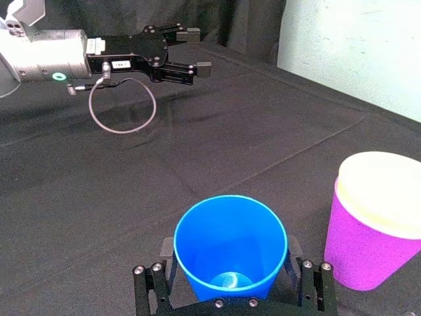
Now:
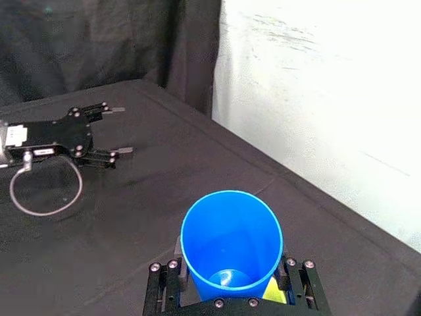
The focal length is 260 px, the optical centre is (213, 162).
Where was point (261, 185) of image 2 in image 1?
[351, 122]
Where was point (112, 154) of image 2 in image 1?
[190, 66]
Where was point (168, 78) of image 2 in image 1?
[229, 40]
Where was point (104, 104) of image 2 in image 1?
[178, 24]
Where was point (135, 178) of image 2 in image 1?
[207, 115]
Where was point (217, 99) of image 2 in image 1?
[278, 65]
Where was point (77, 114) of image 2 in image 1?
[152, 31]
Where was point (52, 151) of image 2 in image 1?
[129, 65]
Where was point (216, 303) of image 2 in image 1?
on the gripper
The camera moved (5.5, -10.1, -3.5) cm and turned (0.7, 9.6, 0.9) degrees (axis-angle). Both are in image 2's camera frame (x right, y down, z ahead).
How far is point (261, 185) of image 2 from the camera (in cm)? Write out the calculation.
Match in image 1: (351, 122)
Lens distortion: small
With the camera's turn undone = (351, 122) rotated by (-0.7, -9.6, -0.9) degrees = (299, 126)
Disparity in y = 126 − 185 = -59 px
Pixels from centre = 126 − 162 = -36 px
Depth = (focal length × move down − pixels from centre × move ahead) ÷ disparity = (260 × (-10.1) − (-36) × (-3.5)) ÷ (-59) = (-2626 − 126) ÷ (-59) = -2752 ÷ (-59) = 46.6 cm
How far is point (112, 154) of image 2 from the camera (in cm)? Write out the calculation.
Match in image 1: (190, 66)
Lens distortion: small
With the camera's turn undone = (190, 66) rotated by (-0.7, -9.6, -0.9) degrees = (144, 68)
Disparity in y = 68 − 154 = -86 px
Pixels from centre = 68 − 162 = -94 px
Depth = (focal length × move down − pixels from centre × move ahead) ÷ disparity = (260 × (-10.1) − (-94) × (-3.5)) ÷ (-86) = (-2626 − 329) ÷ (-86) = -2955 ÷ (-86) = 34.4 cm
